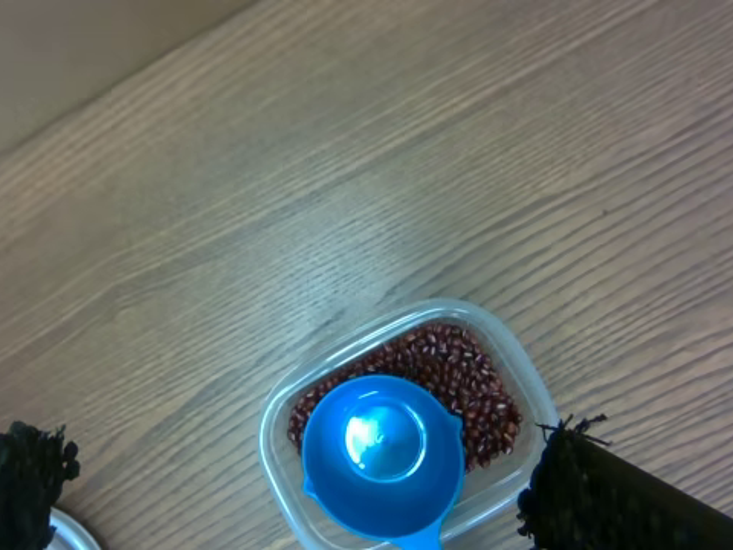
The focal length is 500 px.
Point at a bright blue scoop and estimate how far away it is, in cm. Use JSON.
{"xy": [384, 445], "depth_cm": 30.5}
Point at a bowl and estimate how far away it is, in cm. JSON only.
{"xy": [495, 483], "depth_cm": 26.9}
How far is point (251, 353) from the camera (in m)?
0.366
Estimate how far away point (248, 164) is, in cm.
38.8
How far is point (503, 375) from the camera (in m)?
0.290
